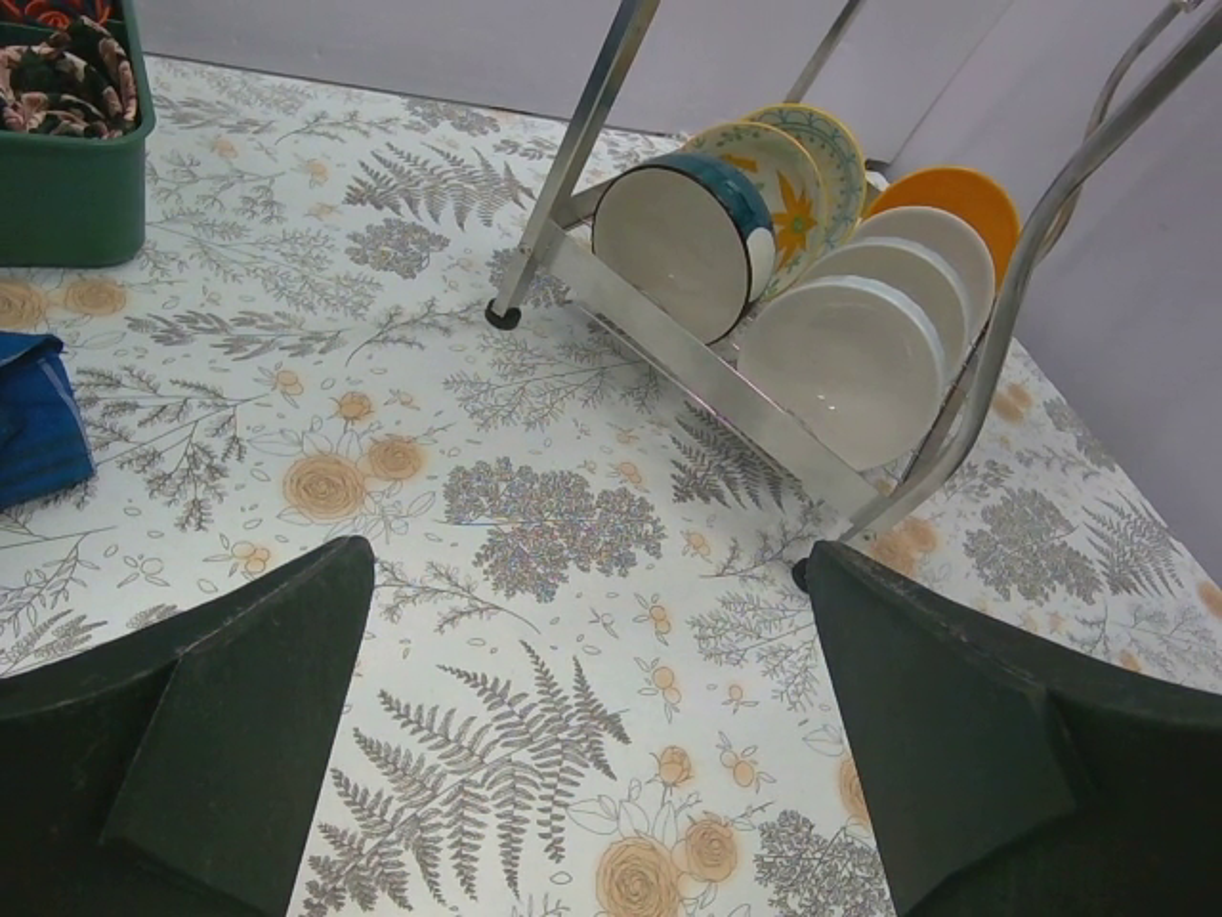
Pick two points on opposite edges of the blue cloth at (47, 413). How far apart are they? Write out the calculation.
Physical size ≈ 6.8 cm
Opposite edges: (47, 335), (47, 493)
Apparent size = 493 - 335 = 158 px
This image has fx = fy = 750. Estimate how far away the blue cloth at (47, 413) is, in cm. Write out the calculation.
Distance from the camera = focal length * physical size / apparent size = 750 * 6.8 / 158 = 32.3 cm
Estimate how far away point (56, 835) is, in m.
0.06
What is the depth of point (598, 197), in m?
0.45
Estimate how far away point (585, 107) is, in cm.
38.0
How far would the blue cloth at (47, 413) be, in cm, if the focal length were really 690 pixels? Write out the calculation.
Distance from the camera = focal length * physical size / apparent size = 690 * 6.8 / 158 = 29.7 cm
